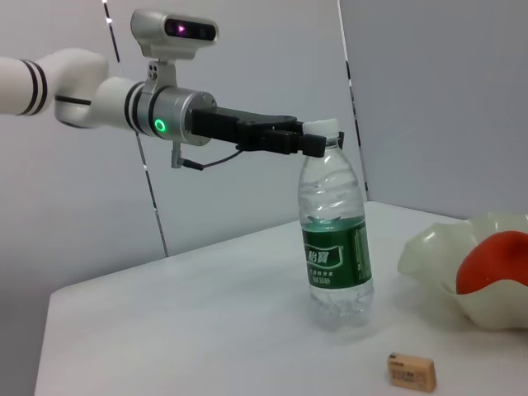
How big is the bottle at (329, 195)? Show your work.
Real span: about 20.7 cm
Endpoints: (321, 120), (345, 326)
Apparent span = sqrt((345 - 321)^2 + (326 - 120)^2) = 207 px
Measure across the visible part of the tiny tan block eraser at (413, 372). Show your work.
Real span: about 3.3 cm
Endpoints: (389, 368), (435, 376)
Apparent span = sqrt((435 - 389)^2 + (376 - 368)^2) = 47 px
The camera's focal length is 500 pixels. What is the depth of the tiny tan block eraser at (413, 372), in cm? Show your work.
Depth = focal length * real span / apparent span = 500 * 3.3 / 47 = 35.1 cm
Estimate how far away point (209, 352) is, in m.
0.494
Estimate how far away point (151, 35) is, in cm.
46.2
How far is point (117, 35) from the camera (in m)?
0.804
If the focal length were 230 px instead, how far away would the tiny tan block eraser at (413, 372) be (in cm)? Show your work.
Depth = focal length * real span / apparent span = 230 * 3.3 / 47 = 16.1 cm
